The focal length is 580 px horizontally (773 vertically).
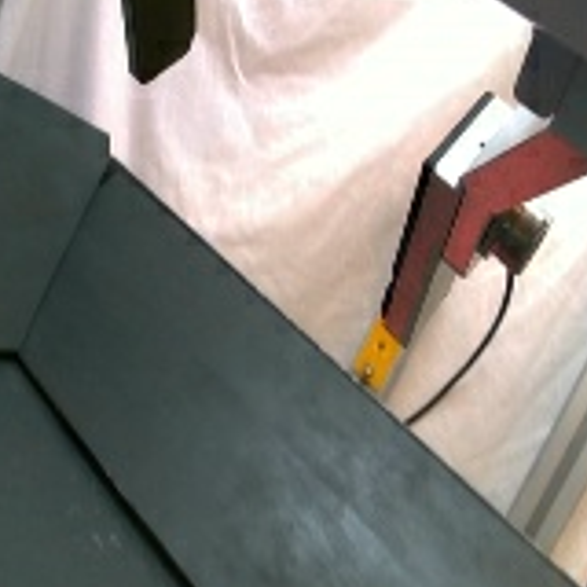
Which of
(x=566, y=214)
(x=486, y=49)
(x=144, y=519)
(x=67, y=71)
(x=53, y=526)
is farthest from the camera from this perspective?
(x=67, y=71)

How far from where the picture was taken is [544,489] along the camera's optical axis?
20.47 inches

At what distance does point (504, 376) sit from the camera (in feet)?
1.901

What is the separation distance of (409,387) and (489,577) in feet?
0.618

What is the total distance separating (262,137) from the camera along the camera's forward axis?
71.3 cm

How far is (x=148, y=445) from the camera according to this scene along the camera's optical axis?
474 millimetres

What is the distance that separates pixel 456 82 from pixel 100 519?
0.492m

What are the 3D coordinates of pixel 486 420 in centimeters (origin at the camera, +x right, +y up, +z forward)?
(18.6, -9.2, 58.2)

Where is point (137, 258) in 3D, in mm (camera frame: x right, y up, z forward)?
(-161, 27, 580)

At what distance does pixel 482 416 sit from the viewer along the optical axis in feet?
1.913

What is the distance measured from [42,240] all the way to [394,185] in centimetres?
37.8

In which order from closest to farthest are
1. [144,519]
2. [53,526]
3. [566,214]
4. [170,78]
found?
[53,526] < [144,519] < [566,214] < [170,78]

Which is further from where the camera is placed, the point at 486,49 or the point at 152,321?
the point at 486,49

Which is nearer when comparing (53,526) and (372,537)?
(53,526)

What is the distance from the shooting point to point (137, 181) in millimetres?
647

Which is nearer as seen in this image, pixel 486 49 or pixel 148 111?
pixel 486 49

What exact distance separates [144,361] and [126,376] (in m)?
0.020

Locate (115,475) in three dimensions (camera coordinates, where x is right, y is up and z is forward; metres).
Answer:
(-0.145, -0.111, 0.458)

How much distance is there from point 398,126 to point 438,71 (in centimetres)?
6.3

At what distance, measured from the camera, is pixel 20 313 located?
0.517 m

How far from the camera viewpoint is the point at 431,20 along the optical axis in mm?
665

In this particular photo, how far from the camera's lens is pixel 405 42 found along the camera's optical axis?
67.2 centimetres

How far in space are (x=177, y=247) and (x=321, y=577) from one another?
0.287 m
